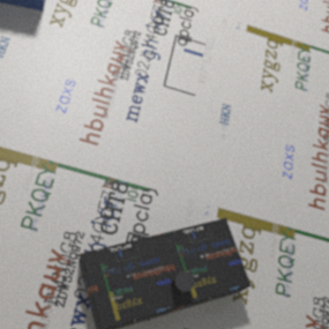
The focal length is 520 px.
Input: Estimate depth: the cap at (183, 283).
Output: 41.0 cm
Input: Estimate depth: the spot at pixel (102, 140).
Output: 49.6 cm
Input: Estimate depth: the box at (151, 269).
Output: 42.5 cm
Input: Estimate depth: the spot at pixel (233, 227).
Output: 48.8 cm
Input: Estimate depth: the spot at pixel (165, 89).
Output: 53.9 cm
Input: Estimate depth: the spot at pixel (55, 13).
Output: 54.8 cm
Input: The spot at pixel (133, 278) and the spot at pixel (34, 31): which one is nearer to the camera?
Output: the spot at pixel (133, 278)
Input: How distant is the cap at (183, 283) from the box at (151, 269)?
Output: 3.0 cm
